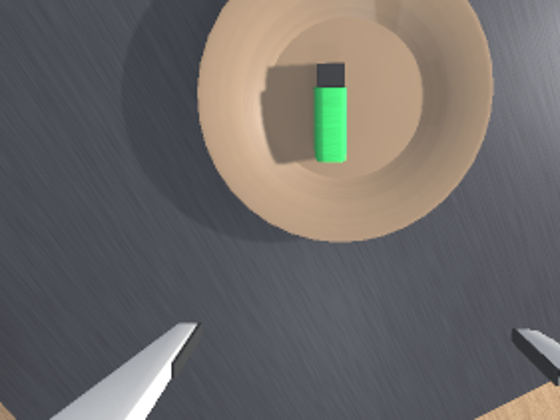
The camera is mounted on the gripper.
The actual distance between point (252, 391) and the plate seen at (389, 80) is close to 23.2 cm.
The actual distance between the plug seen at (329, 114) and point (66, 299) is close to 19.8 cm.
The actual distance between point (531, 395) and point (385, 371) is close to 124.5 cm.
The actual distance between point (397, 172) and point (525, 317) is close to 16.0 cm.
